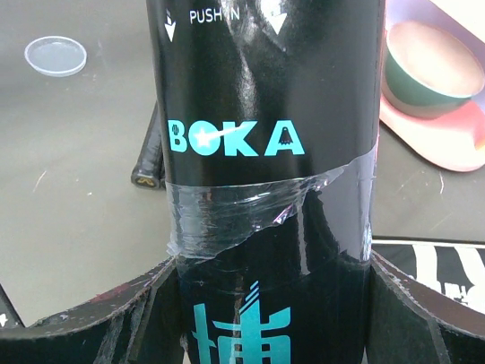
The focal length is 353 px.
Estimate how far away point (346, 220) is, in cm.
9.3
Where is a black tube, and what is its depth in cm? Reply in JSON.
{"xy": [269, 77], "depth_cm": 7.5}
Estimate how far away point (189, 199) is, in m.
0.088
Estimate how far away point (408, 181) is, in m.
0.497
